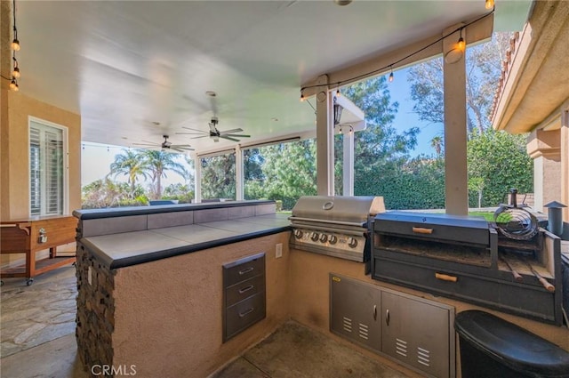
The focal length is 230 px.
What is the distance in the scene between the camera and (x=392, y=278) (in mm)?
1715

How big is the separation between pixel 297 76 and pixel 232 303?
294 cm

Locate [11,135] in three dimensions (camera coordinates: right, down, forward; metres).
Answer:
(-4.43, -0.86, 3.80)

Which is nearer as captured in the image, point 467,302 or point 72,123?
point 467,302

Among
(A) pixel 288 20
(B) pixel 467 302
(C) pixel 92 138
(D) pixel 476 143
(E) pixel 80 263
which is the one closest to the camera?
(B) pixel 467 302

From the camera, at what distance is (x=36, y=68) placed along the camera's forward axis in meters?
3.03

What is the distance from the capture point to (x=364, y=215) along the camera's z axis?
191 centimetres

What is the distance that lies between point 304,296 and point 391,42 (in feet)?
9.15

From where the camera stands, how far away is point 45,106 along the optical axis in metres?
4.35

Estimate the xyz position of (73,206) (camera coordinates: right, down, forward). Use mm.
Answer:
(-4377, 369, 4855)

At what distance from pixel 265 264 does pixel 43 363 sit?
176cm

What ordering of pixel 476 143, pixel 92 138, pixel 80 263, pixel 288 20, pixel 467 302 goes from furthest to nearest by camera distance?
pixel 92 138 > pixel 476 143 > pixel 288 20 > pixel 80 263 > pixel 467 302

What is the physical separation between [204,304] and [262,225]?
965 millimetres

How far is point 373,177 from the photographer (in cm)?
660

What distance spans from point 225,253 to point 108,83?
3.41 meters

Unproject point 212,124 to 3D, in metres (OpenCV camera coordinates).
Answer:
(-1.66, -1.49, 5.44)

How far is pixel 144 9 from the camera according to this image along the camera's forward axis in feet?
6.69

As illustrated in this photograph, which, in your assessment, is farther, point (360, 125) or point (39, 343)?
point (360, 125)

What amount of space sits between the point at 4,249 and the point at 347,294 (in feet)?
14.4

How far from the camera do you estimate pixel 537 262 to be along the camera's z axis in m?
1.38

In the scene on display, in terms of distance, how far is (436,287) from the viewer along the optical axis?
1.52 metres

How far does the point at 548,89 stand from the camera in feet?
8.20

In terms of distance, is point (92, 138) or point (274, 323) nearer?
point (274, 323)
